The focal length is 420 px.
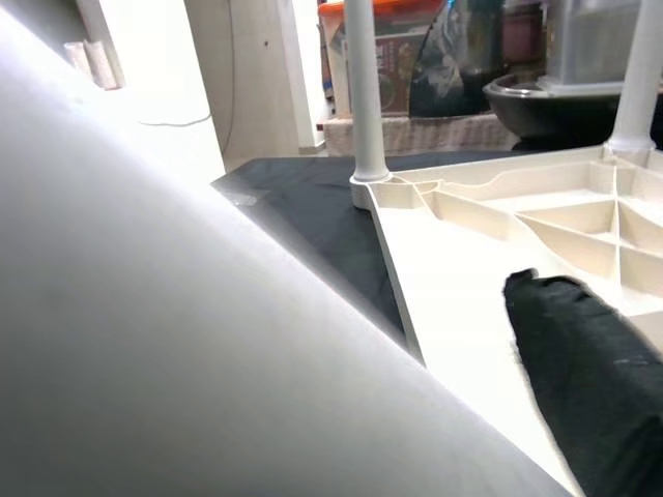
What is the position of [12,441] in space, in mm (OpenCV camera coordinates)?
(-47, 29, 60)

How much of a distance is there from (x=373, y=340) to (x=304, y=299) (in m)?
0.016

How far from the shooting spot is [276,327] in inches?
2.32

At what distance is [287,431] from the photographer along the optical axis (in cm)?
5.7

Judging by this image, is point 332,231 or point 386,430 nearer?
point 386,430

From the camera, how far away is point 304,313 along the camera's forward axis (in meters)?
0.062

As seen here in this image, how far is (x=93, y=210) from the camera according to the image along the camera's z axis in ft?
0.198

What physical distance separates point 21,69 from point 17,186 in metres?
0.021

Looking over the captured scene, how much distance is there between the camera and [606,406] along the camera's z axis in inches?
2.52

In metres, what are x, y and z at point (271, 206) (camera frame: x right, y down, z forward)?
(-0.082, -0.052, 0.561)

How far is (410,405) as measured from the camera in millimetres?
64

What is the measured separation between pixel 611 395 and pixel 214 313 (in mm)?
62

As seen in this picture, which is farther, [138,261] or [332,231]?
[332,231]

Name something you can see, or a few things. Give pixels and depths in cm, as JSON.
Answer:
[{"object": "leg", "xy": [156, 312], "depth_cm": 6.1}]

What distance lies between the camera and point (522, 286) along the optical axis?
9.0cm

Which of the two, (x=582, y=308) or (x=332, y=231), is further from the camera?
(x=332, y=231)

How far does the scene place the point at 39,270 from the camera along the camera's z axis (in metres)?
0.058
